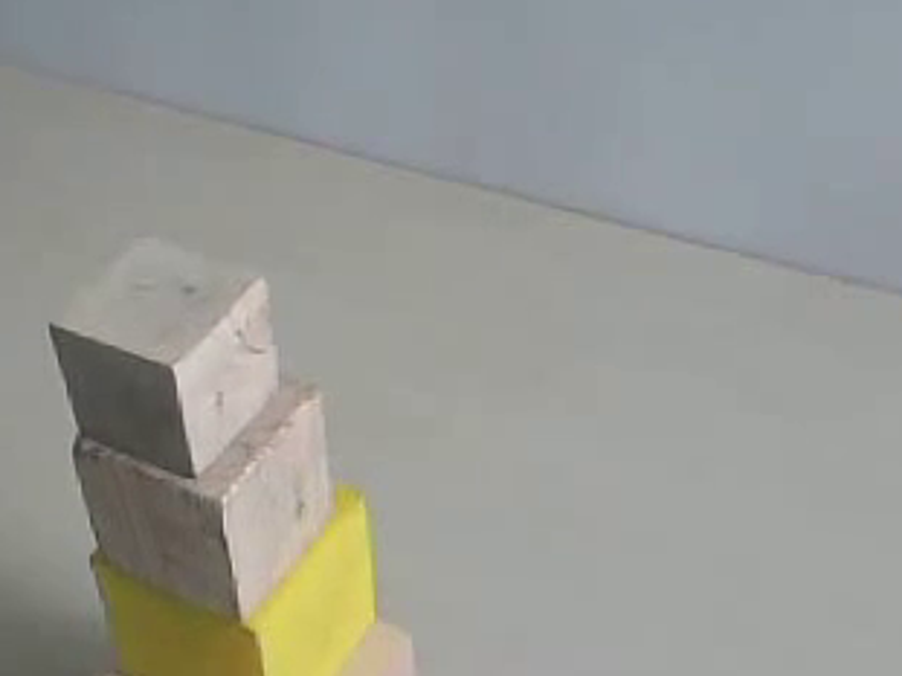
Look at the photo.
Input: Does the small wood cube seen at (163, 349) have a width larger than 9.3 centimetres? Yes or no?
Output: no
